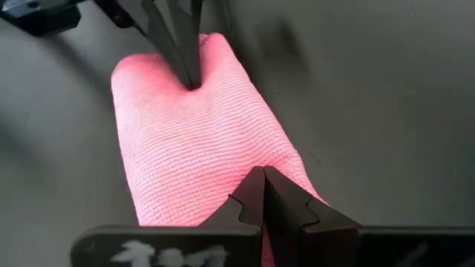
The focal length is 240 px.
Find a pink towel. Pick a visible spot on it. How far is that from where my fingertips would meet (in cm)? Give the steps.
Where the fingertips would meet: pixel (262, 175), depth ~ 10.9 cm
Pink towel: pixel (202, 133), depth ~ 12.4 cm
Forward = object depth - fingertip depth = 12.4 - 10.9 = 1.5 cm
Right of the fingertips ~ -2.9 cm
Down from the fingertips ~ -1.9 cm
Straight-line distance = sqrt(forward**2 + right**2 + down**2) = sqrt(1.5**2 + (-2.9)**2 + (-1.9)**2) = 3.8 cm
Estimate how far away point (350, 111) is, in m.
0.13
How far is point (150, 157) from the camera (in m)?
0.12
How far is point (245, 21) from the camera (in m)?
0.19
